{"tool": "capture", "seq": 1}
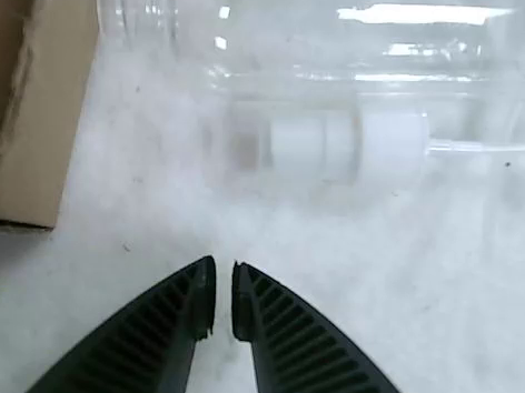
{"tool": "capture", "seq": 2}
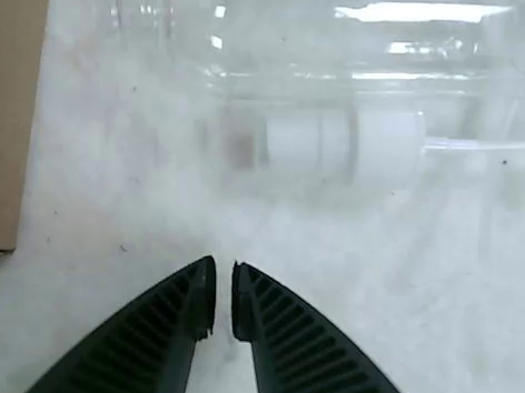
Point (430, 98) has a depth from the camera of 15cm.
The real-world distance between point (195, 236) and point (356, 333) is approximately 5cm.
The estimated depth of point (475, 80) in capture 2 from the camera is 16cm.
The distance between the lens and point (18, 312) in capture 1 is 13cm.
